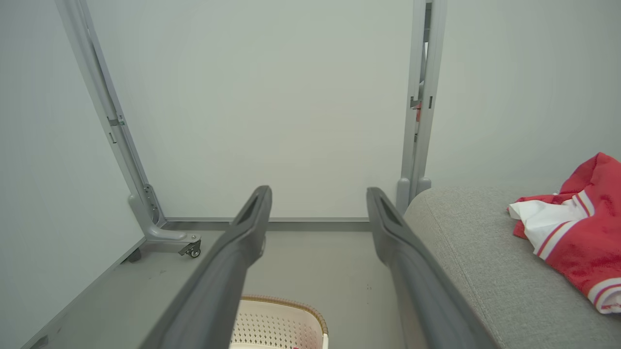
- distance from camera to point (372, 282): 0.69 metres
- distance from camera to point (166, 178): 0.90 metres
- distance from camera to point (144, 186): 0.90 metres
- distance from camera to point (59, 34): 0.58 metres
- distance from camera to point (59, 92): 0.59 metres
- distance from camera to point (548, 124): 0.66 metres
